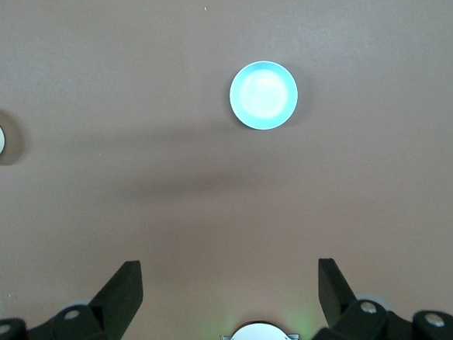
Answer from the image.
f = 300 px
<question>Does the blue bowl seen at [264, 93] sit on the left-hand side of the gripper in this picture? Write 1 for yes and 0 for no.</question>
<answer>0</answer>
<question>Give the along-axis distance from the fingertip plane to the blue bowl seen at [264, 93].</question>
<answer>41.2 cm.</answer>
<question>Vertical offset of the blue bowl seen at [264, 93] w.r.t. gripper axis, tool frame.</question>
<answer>12.7 cm up.</answer>
